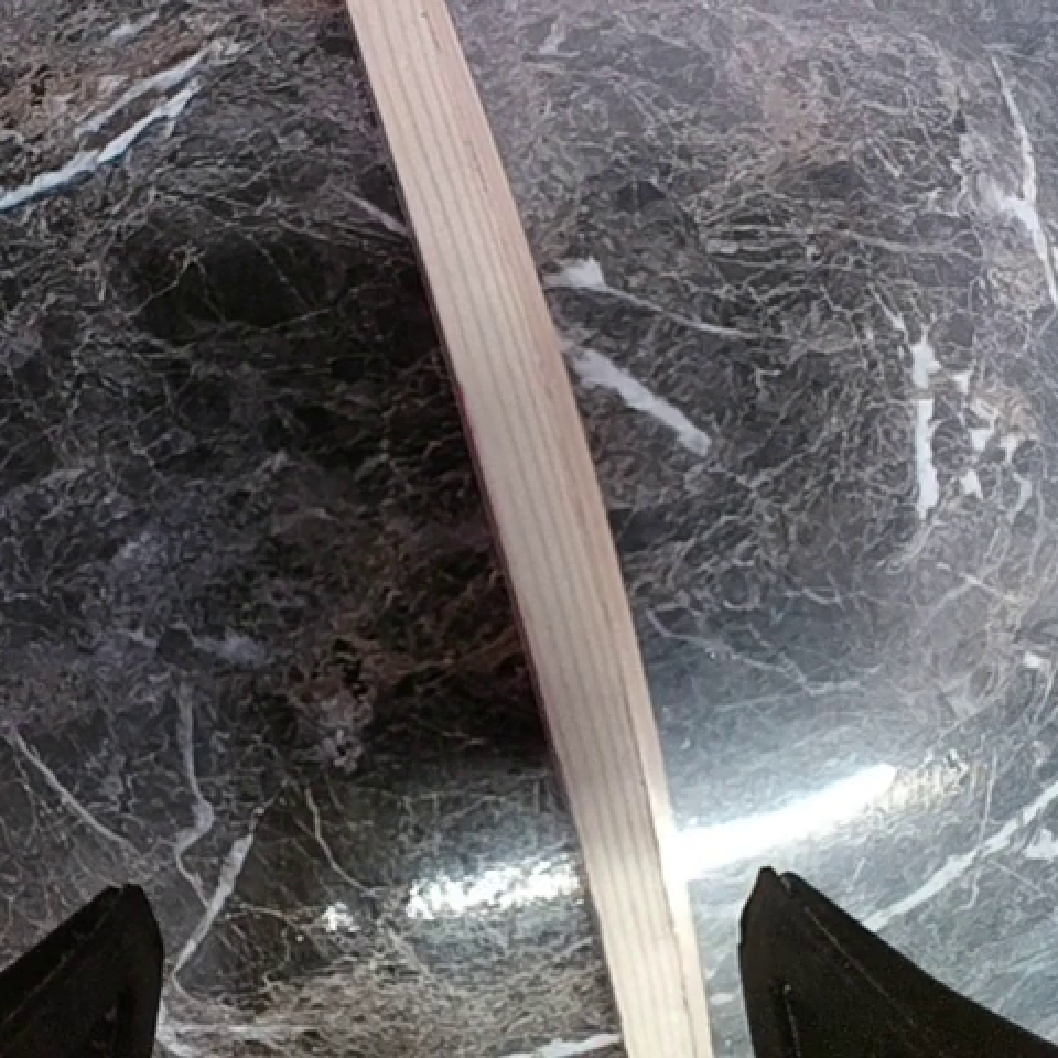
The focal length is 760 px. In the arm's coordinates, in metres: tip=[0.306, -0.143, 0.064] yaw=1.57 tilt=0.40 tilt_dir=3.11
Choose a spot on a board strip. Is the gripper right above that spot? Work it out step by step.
Board strip: at (525, 430)
Spot straight below the gripper: (448, 799)
Error right in the image ≈ 0.014 m
Error up in the image ≈ 0.069 m
Image right, in the arm's axes = (cos(yaw), sin(yaw)) = (cos(1.57), sin(1.57)) = (0.001, 1.000)
Image up, in the arm's axes = (-sin(yaw), cos(yaw)) = (-1.000, 0.001)
Move = error right × image right + error up × image up = 0.014 × (0.001, 1.000) + 0.069 × (-1.000, 0.001) = (-0.069, 0.014) m
Goal = tip + move = (0.306, -0.143) + (-0.069, 0.014) = (0.237, -0.129) m
Distance to move = √((-0.069)² + 0.014²) = 0.070 m
Lined up (within 0.02 m)? 0.070 ≥ 0.02, so no
